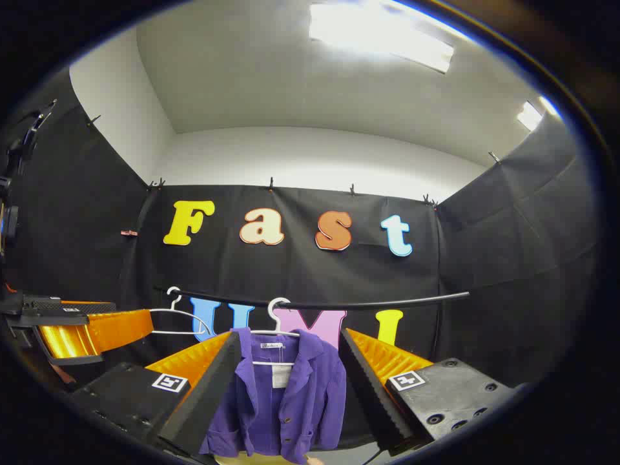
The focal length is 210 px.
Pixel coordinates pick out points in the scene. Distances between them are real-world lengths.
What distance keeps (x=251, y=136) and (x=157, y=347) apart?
2412mm

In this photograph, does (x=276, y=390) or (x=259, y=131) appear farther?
(x=259, y=131)

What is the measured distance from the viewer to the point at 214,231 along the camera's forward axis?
99.6 cm

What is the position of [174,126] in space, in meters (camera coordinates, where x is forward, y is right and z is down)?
(1.954, -1.723, -1.631)

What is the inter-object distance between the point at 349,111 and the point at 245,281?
236.0 cm

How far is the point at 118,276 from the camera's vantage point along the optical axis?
0.695 metres

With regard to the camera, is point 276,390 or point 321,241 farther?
point 321,241

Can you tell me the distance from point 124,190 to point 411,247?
1.759m

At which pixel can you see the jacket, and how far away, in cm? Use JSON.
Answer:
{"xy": [286, 394], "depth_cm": 32.0}

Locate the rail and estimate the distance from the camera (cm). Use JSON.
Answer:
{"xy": [363, 305], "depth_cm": 38.0}

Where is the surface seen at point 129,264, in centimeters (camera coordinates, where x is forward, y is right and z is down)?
(77.0, -94.2, 18.8)

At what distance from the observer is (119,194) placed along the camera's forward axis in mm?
782

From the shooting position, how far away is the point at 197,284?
33.52 inches

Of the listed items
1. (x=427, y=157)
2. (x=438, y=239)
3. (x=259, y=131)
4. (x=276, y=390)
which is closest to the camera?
(x=276, y=390)

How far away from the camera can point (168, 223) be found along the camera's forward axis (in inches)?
37.72

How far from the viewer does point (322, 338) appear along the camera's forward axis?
2.704 feet

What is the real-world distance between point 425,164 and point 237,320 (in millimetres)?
2867

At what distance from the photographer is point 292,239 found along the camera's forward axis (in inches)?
41.58

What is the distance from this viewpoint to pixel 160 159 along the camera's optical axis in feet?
5.814
